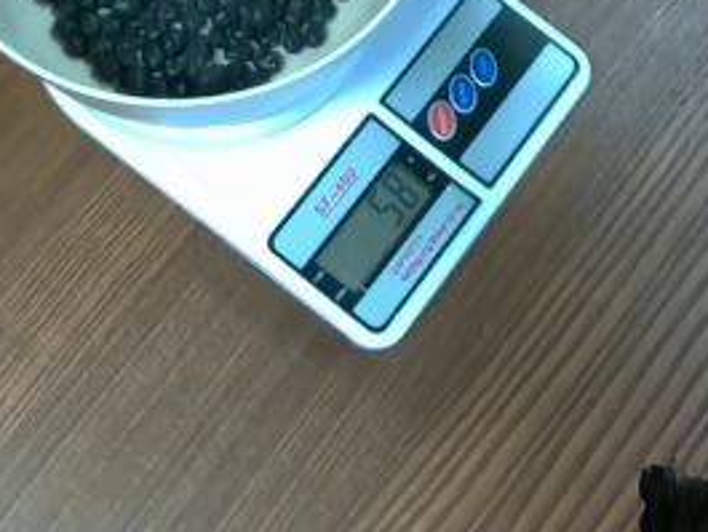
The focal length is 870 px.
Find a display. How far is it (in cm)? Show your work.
Position in the image: (396, 201)
Edges: (336, 279), (415, 175)
Span in pixels = √((415 − 336)² + (279 − 175)²) = 131 px
True span ≈ 5.1 cm
Distance = focal length × true span ÷ span in pixels = 870 × 5.1 ÷ 131 = 33.9 cm
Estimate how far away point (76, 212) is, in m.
0.36
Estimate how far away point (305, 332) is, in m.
0.34
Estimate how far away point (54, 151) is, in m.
0.36
